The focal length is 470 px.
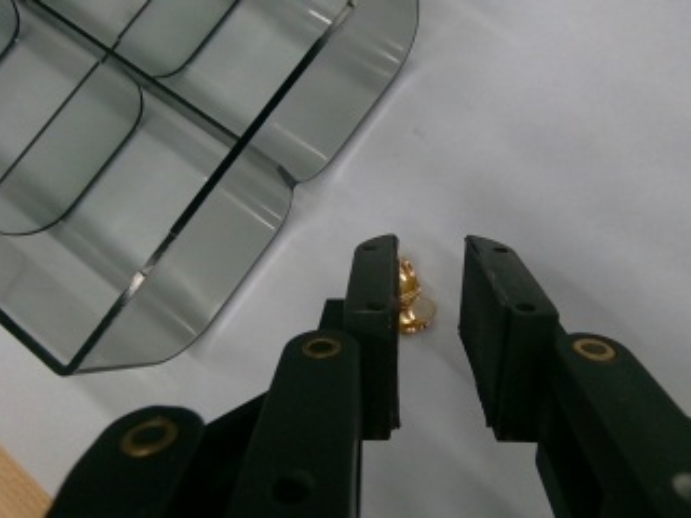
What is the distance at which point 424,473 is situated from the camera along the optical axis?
122 millimetres

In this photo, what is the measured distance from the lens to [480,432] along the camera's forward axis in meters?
0.12

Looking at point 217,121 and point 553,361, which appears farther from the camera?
point 217,121

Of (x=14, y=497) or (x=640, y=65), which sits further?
(x=14, y=497)

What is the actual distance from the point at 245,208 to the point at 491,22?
0.309 ft

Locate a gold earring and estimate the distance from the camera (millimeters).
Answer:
[411, 296], 130 millimeters

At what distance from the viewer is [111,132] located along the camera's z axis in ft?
0.52

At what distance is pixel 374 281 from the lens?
0.08 m

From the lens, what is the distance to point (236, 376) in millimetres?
137

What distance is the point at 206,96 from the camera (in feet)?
0.50

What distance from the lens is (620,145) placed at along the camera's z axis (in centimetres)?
12.7

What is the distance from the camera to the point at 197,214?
0.10 m

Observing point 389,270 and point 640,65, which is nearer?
point 389,270

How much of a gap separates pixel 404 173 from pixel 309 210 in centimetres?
3.0

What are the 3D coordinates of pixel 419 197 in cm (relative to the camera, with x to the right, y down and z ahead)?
(2.2, -1.8, 13.6)

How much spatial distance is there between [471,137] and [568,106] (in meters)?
0.03

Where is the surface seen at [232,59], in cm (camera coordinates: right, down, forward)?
(-3.6, -6.4, 15.4)

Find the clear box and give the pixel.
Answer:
(150, 162)
